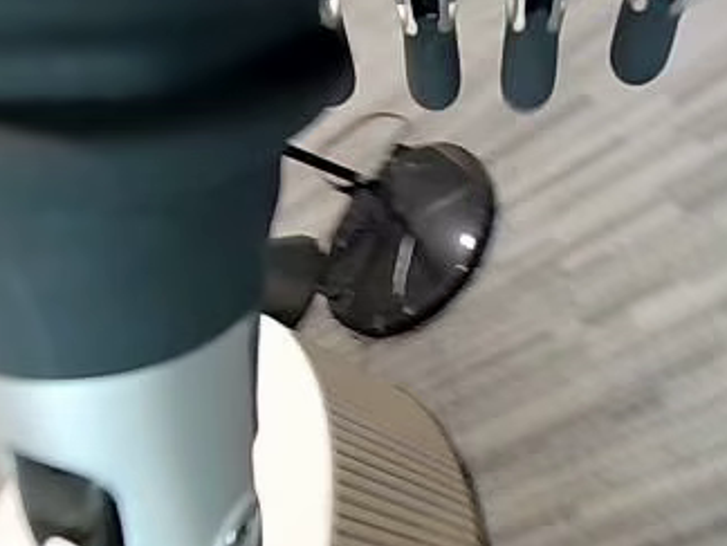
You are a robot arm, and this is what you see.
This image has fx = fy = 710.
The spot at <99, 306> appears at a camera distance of 55 mm.
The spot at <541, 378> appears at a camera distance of 815 mm.
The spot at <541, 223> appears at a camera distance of 915 mm.
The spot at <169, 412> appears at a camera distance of 64 mm.
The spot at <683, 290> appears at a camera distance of 757 mm.
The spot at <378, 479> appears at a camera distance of 717 mm.
